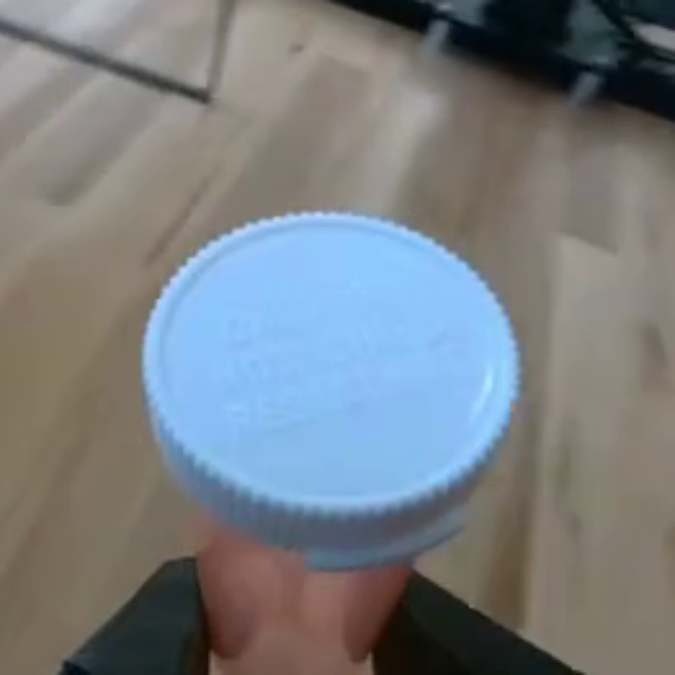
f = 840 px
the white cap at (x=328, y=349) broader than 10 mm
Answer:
Yes.
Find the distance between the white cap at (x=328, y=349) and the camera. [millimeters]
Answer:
The camera depth at the white cap at (x=328, y=349) is 58 mm.
